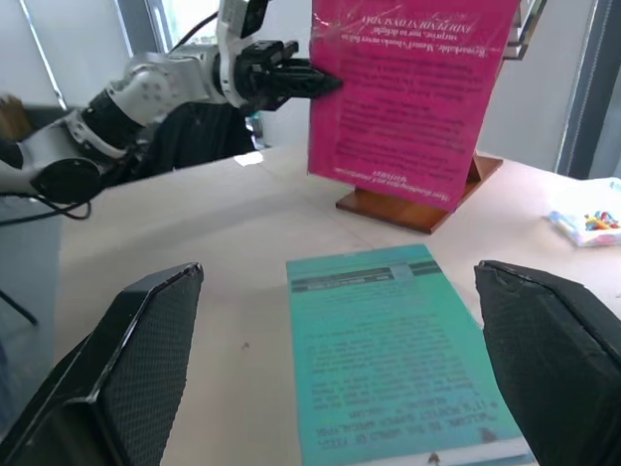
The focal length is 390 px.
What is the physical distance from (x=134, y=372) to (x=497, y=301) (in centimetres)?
7.7

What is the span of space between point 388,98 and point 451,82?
0.192ft

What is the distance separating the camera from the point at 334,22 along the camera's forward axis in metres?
0.36

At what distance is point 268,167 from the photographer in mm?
787

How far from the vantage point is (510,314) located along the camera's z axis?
0.274 feet

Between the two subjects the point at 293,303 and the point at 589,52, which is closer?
the point at 293,303

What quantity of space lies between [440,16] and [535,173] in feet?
1.44

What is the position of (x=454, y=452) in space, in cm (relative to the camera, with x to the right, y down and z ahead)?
(9.3, 14.1, 25.2)

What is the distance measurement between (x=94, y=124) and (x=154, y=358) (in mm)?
403

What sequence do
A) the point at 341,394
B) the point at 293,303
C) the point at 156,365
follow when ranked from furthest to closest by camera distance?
the point at 293,303, the point at 341,394, the point at 156,365

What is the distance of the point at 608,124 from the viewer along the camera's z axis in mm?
738

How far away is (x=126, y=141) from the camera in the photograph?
416mm

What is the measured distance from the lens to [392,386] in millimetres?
300

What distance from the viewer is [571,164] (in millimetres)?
808

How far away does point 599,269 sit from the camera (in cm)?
41.5

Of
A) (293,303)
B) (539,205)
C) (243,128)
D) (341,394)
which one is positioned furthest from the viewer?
(243,128)

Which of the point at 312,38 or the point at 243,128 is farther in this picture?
the point at 243,128

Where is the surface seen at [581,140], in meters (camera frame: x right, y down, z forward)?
(0.540, -0.184, 0.787)

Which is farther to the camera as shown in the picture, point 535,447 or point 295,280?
point 295,280

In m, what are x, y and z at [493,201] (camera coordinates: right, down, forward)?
(0.262, -0.046, 0.568)

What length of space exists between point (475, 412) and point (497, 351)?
8.65 inches

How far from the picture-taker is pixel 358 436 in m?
0.27

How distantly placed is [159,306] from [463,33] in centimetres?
34.1
